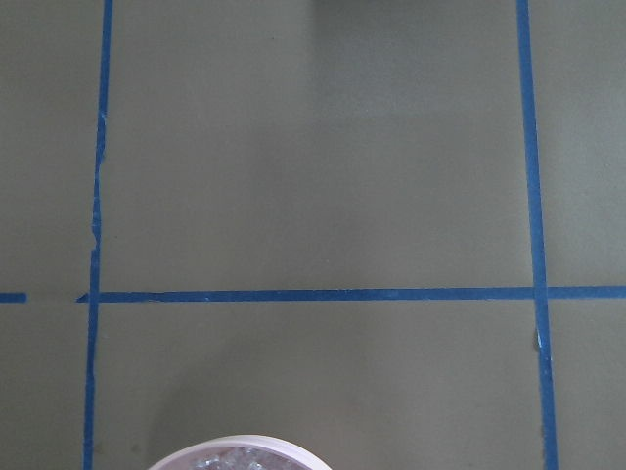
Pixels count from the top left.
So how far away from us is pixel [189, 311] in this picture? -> Depth: 16.5 inches.
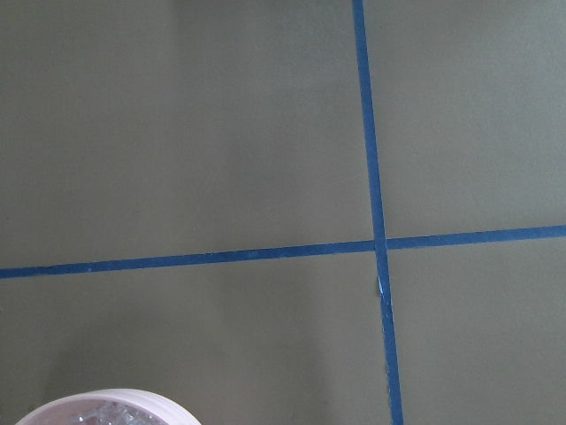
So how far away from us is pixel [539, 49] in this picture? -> Depth: 14.9 inches.
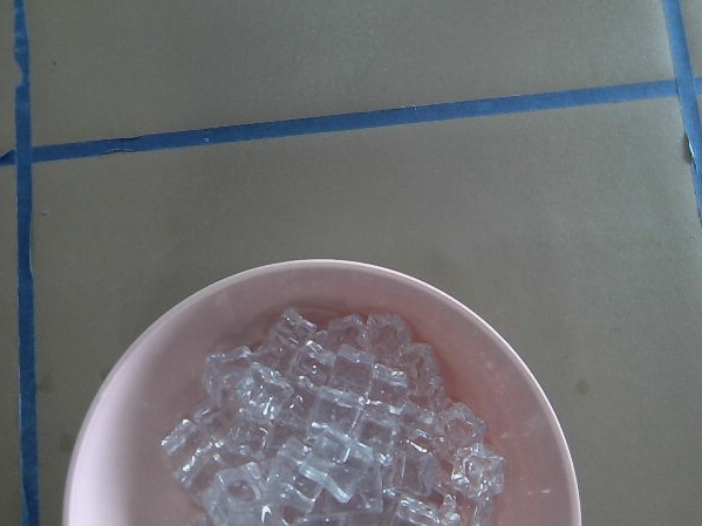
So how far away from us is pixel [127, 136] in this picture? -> Depth: 13.1 inches.
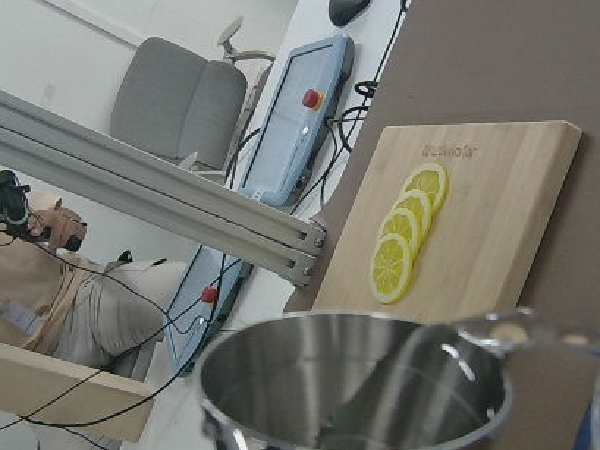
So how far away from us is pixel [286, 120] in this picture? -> Depth: 46.5 inches.
